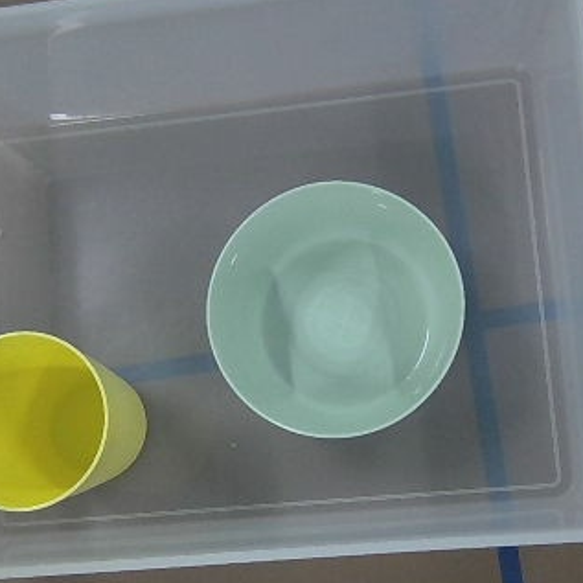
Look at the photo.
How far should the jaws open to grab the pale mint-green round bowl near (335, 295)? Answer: about 0.118 metres
